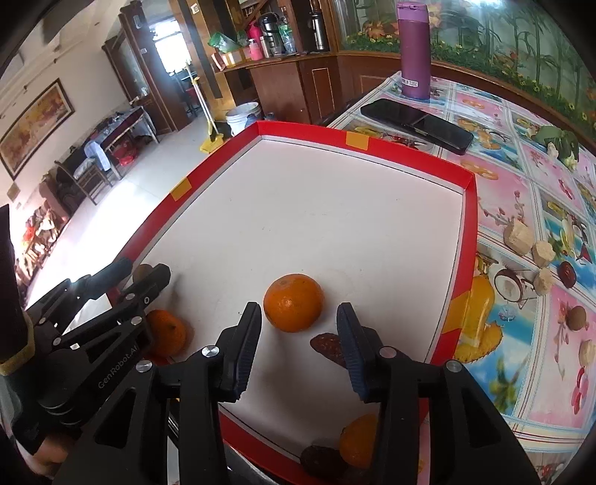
Please identify which of the smooth white tray located at [371, 160] and the dimpled orange located at [292, 302] is nearest the camera.
The dimpled orange

How much deeper does point [221, 174] sit in the image than point [443, 206]?
Around 7.5 centimetres

Where along the depth axis is point [281, 348], counting from the camera?
Around 13.3 centimetres

Estimate the distance between the camera and point [269, 417].
Around 10.9 centimetres

When you look at this photo, can you tell me which of the two, point [309, 340] or point [354, 368], is positioned farther away from the camera that took it?
Point [309, 340]

Camera distance of point [212, 329]?
Around 14.6 centimetres

